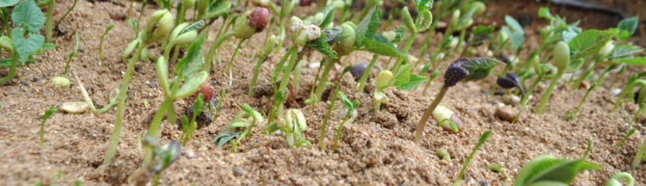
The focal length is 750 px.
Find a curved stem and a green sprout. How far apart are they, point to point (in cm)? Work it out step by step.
Curved stem: pixel (428, 113), depth ~ 49.4 cm
Green sprout: pixel (453, 79), depth ~ 46.9 cm
Gap in the image plane ~ 2.5 cm
Depth gap = 49.4 - 46.9 = 2.5 cm
Straight-line distance = sqrt(gap in the image plane**2 + depth gap**2) = sqrt(2.5**2 + 2.5**2) = 3.5 cm
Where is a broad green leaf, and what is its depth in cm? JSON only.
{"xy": [367, 26], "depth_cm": 50.5}
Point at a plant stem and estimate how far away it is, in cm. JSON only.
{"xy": [122, 106], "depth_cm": 44.3}
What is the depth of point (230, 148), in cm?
47.3
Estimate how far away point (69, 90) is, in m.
0.522
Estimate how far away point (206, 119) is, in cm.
51.1
